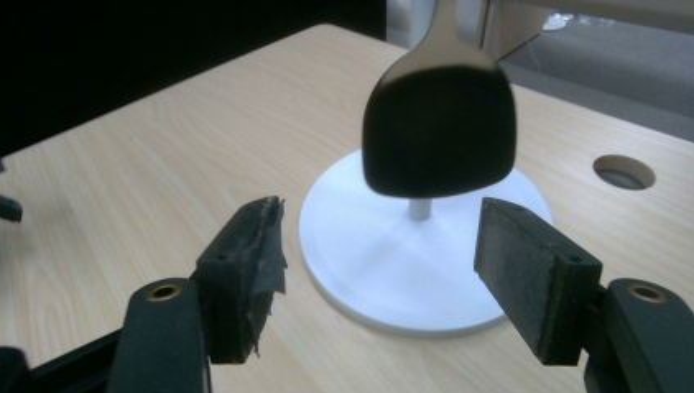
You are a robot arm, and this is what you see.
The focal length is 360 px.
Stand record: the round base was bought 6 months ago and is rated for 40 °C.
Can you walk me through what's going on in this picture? A dark, flat-headed utensil that looks like a spatula hangs above a round disc with a short post, between two dark gripper fingers. A table with a round hole in it fills most of the view, with a black area at the upper left and grey flooring beyond the table.
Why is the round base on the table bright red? It's white, not red.
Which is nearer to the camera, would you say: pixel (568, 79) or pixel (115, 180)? pixel (115, 180)
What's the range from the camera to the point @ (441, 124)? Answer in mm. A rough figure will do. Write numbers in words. one hundred seventy-six millimetres
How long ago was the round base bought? 6 months ago
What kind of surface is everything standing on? It's a light tabletop with a wood-grain look.
